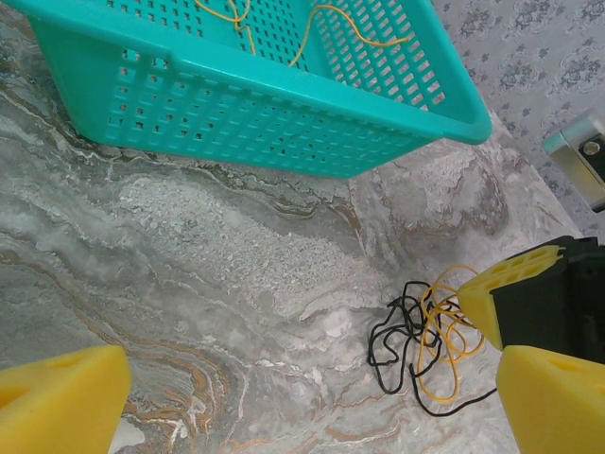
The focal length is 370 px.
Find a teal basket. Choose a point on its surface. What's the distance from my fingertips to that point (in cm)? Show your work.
Where the fingertips would meet: pixel (312, 367), depth ≈ 9.3 cm
Teal basket: pixel (161, 76), depth ≈ 14.9 cm
Ahead = object depth - fingertip depth = 14.9 - 9.3 = 5.6 cm
Right of the fingertips ≈ -6.1 cm
Down from the fingertips ≈ -9.6 cm
Distance = sqrt(ahead^2 + right^2 + down^2) = sqrt(5.6^2 + (-6.1)^2 + (-9.6)^2) = 12.7 cm
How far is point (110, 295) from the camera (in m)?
0.176
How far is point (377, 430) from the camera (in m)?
0.214
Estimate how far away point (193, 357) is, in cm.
18.1
